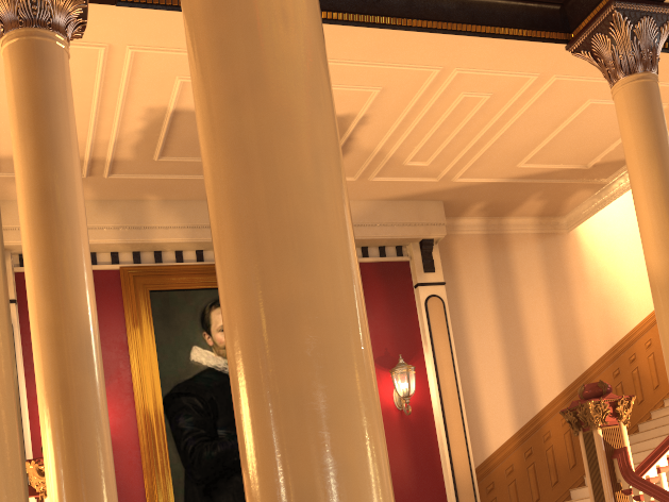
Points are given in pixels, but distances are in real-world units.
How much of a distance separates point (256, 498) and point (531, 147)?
888 cm

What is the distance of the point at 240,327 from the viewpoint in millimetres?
2195

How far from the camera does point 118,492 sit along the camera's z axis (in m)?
9.64

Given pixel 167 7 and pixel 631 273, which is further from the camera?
pixel 631 273

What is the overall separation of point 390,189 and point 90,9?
183 inches

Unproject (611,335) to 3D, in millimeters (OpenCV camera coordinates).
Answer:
(3822, 1131, 12488)

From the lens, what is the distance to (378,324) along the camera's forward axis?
11210 millimetres

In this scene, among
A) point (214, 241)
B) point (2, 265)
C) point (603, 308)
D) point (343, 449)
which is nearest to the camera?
point (2, 265)

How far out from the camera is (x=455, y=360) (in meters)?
11.2

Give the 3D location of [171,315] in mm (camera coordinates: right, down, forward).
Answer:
(-1774, 726, 10474)

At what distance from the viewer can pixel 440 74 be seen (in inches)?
343

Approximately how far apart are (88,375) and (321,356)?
3.30 metres

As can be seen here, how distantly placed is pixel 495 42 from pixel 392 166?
2.44m

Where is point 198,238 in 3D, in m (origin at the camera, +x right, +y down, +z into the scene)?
(-1.47, -0.10, 10.51)

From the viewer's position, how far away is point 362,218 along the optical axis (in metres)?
11.2

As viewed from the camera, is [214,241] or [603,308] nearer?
[214,241]

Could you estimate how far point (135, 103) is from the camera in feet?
28.0

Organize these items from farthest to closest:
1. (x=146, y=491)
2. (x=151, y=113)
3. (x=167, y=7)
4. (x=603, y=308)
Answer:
(x=603, y=308), (x=146, y=491), (x=151, y=113), (x=167, y=7)

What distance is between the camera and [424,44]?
8204mm

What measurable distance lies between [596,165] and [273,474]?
9849 millimetres

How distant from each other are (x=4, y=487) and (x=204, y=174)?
134cm

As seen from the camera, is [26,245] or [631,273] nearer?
[26,245]

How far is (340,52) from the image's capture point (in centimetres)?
817
